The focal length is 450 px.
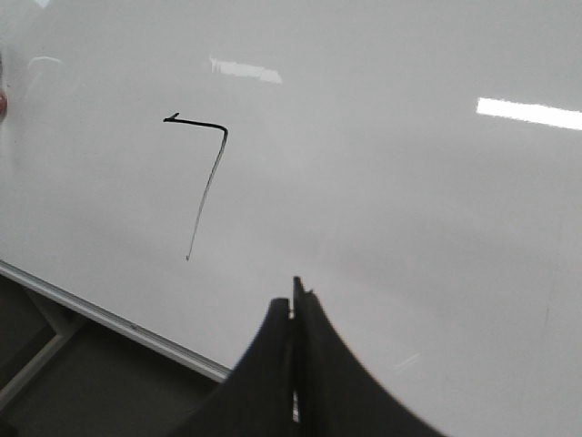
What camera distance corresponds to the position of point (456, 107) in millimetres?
314

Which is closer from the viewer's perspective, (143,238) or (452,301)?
(452,301)

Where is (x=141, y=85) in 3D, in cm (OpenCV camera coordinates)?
(-14.2, -11.9, 43.6)

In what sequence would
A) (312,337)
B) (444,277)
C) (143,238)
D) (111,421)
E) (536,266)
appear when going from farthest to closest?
(111,421)
(143,238)
(444,277)
(536,266)
(312,337)

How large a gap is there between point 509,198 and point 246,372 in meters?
0.281

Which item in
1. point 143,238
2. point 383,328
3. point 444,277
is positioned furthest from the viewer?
point 143,238

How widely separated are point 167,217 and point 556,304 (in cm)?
33.8

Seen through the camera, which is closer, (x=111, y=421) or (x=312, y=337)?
(x=312, y=337)

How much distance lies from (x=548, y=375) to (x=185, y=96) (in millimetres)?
366

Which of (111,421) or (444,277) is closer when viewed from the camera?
(444,277)

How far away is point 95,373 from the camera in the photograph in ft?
4.107

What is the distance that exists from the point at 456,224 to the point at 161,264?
0.955ft

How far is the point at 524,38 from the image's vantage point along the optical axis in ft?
0.955

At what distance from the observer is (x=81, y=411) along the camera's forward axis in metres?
1.179

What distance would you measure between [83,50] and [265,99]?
21.6 centimetres

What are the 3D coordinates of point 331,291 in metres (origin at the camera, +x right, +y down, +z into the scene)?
(0.037, 0.071, 0.379)

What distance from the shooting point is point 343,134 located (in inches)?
13.88

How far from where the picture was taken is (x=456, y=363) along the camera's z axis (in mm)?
342

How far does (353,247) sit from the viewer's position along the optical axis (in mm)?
364

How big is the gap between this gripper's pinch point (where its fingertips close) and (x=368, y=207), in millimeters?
246

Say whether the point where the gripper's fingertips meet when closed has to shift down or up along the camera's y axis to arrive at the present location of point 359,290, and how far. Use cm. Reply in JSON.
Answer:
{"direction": "down", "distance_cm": 3.6}

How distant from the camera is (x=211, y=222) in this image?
0.426 metres

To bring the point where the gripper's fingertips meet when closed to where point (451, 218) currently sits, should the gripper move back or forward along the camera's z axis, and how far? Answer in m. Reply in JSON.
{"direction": "forward", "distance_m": 0.210}

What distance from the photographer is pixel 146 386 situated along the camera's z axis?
3.991 feet

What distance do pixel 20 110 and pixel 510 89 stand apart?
49.6 centimetres

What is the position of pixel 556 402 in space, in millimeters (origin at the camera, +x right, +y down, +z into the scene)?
(188, 136, 316)

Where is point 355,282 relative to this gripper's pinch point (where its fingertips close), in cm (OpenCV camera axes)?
(5.2, 2.9, 25.1)
